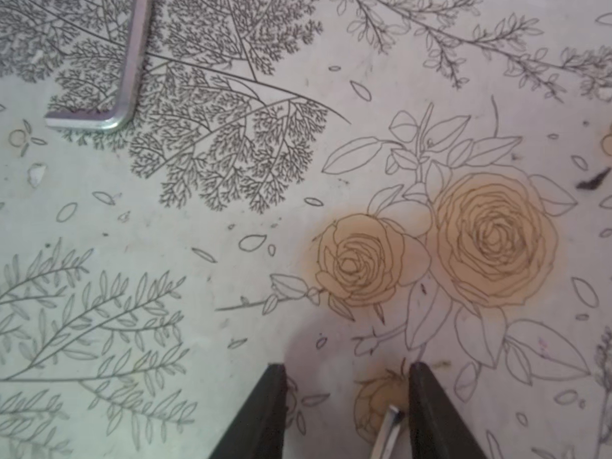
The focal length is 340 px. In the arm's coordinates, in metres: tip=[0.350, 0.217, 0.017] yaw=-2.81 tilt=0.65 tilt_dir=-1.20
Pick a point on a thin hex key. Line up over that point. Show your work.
Thin hex key: at (384, 442)
Spot straight below the gripper: (343, 379)
Error right in the image ≈ 0.012 m
Error up in the image ≈ -0.016 m
Image right, in the arm's axes = (cos(yaw), sin(yaw)) = (cos(-2.81), sin(-2.81)) = (-0.946, -0.326)
Image up, in the arm's axes = (-sin(yaw), cos(yaw)) = (0.326, -0.946)
Move = error right * image right + error up * image up = 0.012 * (-0.946, -0.326) + (-0.016) * (0.326, -0.946) = (-0.017, 0.011) m
Goal = tip + move = (0.350, 0.217) + (-0.017, 0.011) = (0.333, 0.228) m
Distance to move = sqrt((-0.017)^2 + 0.011^2) = 0.02025 m
Lined up to begin with (within 0.02 m)? 0.02025 >= 0.02, so no
